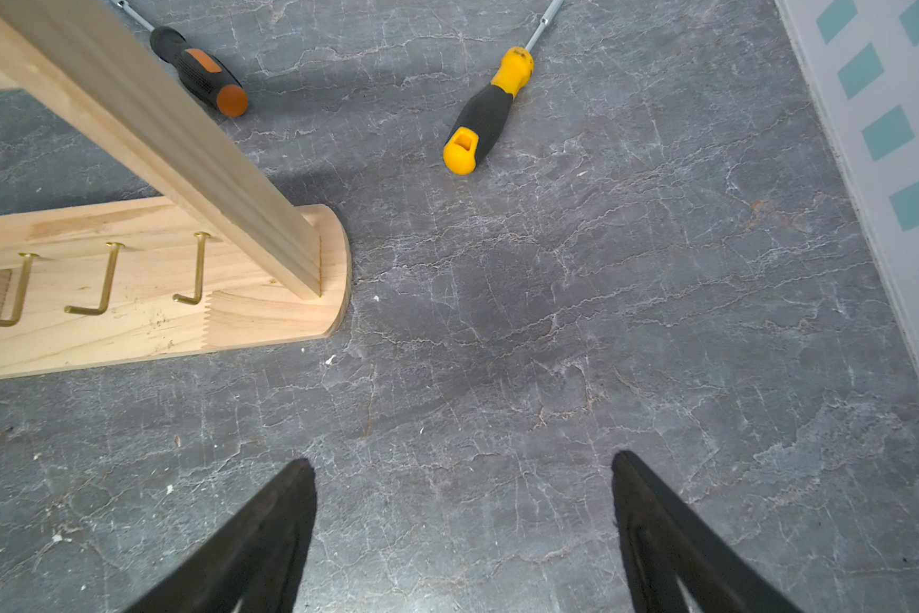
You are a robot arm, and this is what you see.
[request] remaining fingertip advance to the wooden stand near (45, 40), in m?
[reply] About 0.036 metres.
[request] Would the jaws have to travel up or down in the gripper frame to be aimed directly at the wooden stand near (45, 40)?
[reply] In the gripper frame, pointing straight at the wooden stand near (45, 40) requires the gripper to move up.
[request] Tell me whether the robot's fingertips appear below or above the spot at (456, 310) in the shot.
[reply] The robot's fingertips appear below the spot at (456, 310) in the shot.
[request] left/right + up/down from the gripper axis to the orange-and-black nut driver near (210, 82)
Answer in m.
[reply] The sideways and vertical offset from the gripper's axis to the orange-and-black nut driver near (210, 82) is 0.194 metres left and 0.097 metres up.
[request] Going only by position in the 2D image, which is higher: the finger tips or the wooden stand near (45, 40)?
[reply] The wooden stand near (45, 40) is higher in the 2D image.
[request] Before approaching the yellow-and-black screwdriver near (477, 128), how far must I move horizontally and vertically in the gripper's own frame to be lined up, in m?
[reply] Aligning the claw with the yellow-and-black screwdriver near (477, 128) in the gripper frame takes 0.010 metres right and 0.069 metres up.
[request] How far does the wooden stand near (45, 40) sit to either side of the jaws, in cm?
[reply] Roughly 10.0 centimetres left for the wooden stand near (45, 40).
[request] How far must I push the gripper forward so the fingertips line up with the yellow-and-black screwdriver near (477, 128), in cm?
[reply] About 21.5 centimetres, forward only.
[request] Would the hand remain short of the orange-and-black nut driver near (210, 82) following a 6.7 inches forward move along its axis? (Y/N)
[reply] Y.
